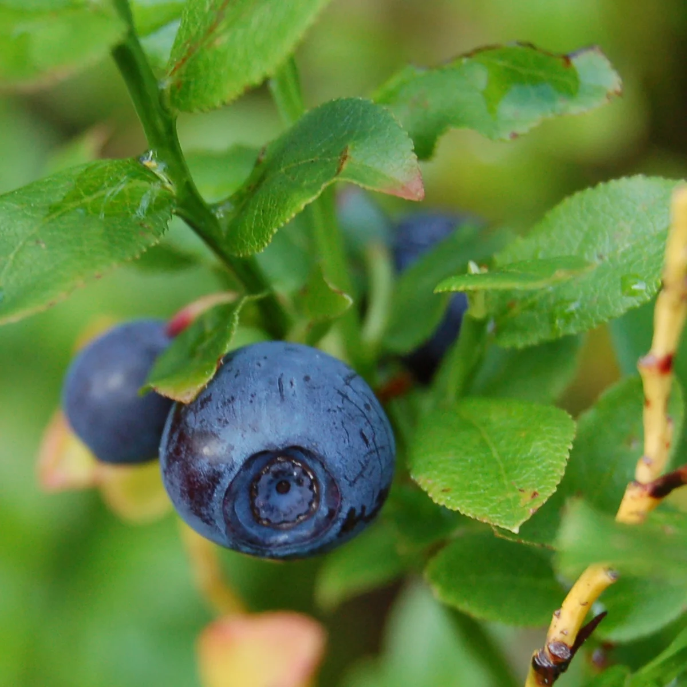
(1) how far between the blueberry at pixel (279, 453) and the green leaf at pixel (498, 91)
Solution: 1.9 cm
